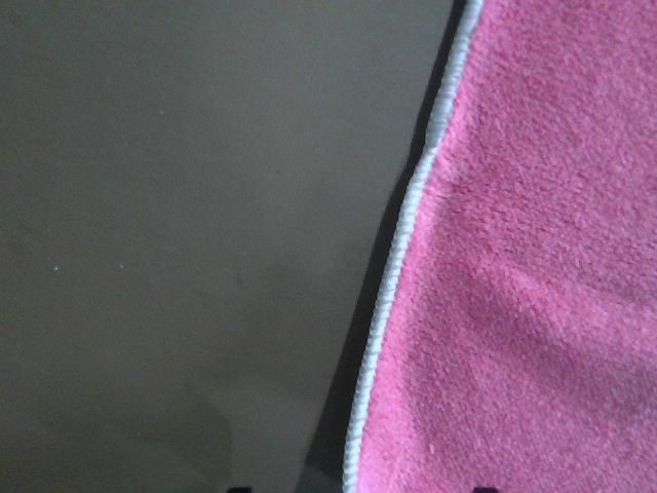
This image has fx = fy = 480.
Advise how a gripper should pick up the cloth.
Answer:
Pinch the cloth gently at its stitched edge and lift slowly so that it doesn't slip or bunch up.
Distance of the surface at column 544, row 193 relative to the hem located at column 395, row 257 (millimeters)?
Answer:
58mm
What is the depth value of the surface at column 399, row 334 (millimeters)?
Answer:
168mm
Where along the depth axis is the hem located at column 395, row 257, counting from the camera (millimeters)?
Answer:
167mm
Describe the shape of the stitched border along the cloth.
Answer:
Long, thin, gently curving strip
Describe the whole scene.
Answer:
A fuzzy pink cloth with a pale stitched edge covers the right side of the view. It lies on a plain, dark greyish-brown surface with a few tiny light specks, and a dark shadow runs along the cloth's edge. Two small dark tips just show at the bottom of the picture.
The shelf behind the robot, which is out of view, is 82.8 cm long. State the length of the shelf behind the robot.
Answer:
The shelf behind the robot is 82.8 cm long.
Give me the range from the camera to the surface at column 224, row 150. Give it in millimeters.
Answer:
161mm
